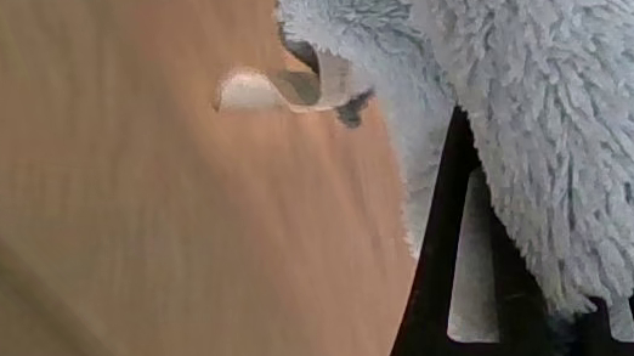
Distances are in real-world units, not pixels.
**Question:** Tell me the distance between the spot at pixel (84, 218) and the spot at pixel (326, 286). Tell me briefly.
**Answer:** About 132 mm, straight-line.

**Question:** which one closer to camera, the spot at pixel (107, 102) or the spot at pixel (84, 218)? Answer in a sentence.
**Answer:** It's the spot at pixel (107, 102).

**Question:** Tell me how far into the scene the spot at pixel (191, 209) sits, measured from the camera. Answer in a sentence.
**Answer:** The camera is 405 mm from the spot at pixel (191, 209).

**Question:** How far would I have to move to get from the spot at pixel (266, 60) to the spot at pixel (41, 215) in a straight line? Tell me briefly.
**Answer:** Straight line: 153 mm.

